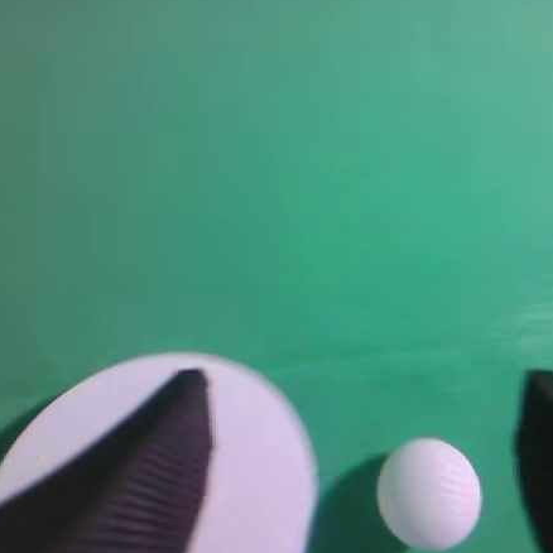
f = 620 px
**Question:** Lining up with the white dimpled ball at (428, 493) — what's the left/right and up/down move for the gripper, in metres?
**Answer:** Right by 0.023 m and down by 0.094 m.

**Question:** Before grasping the round white plate at (259, 462), what lateral and vertical alignment move is needed, in metres?
**Answer:** Left by 0.043 m and down by 0.094 m.

**Question:** The white dimpled ball at (428, 493) — how far ahead of the fingertips along the approach axis, in metres?
**Answer:** 0.084 m.

**Question:** How far must the jaws travel forward to reach the level of the round white plate at (259, 462), in metres?
**Answer:** 0.101 m.

